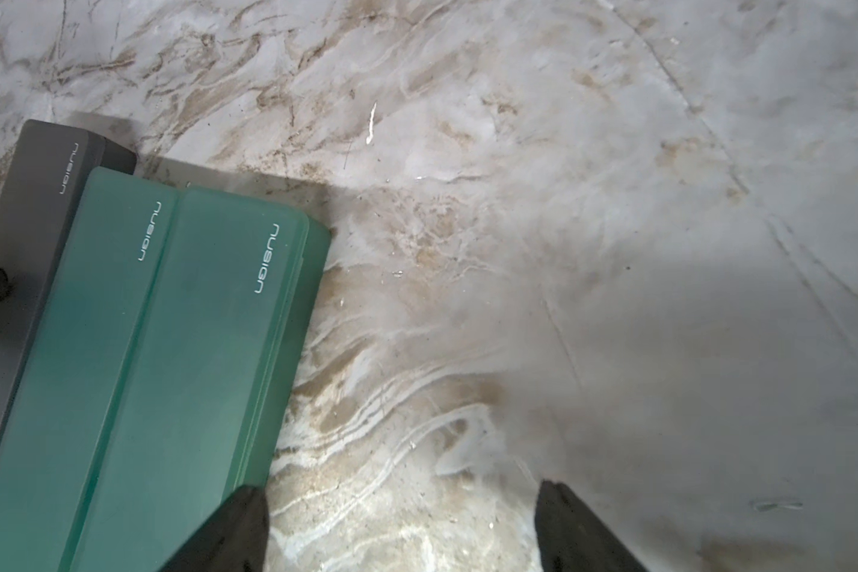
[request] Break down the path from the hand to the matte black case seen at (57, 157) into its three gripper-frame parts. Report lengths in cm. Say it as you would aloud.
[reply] Nineteen centimetres to the left; four centimetres up; sixteen centimetres forward.
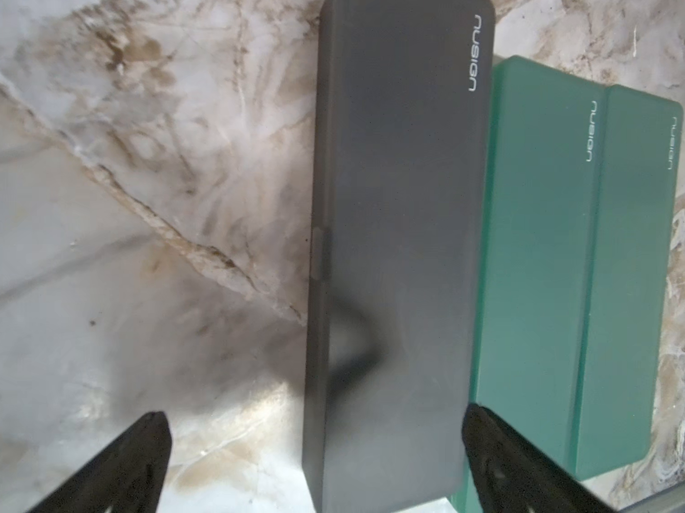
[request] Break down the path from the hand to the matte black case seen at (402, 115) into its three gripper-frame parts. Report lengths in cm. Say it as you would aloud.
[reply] Three centimetres to the right; eight centimetres up; six centimetres forward.
